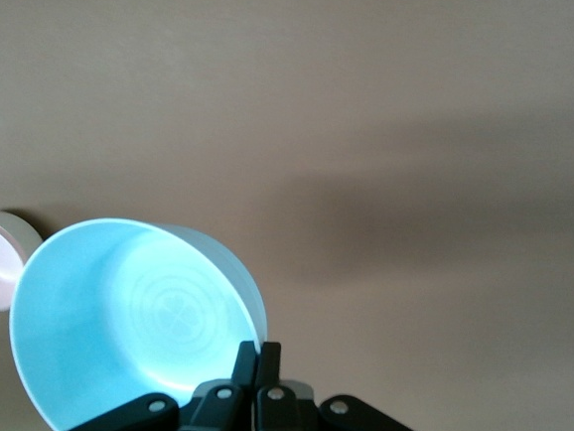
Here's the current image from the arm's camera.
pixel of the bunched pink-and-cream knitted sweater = Not in this picture.
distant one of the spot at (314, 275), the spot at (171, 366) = The spot at (314, 275).
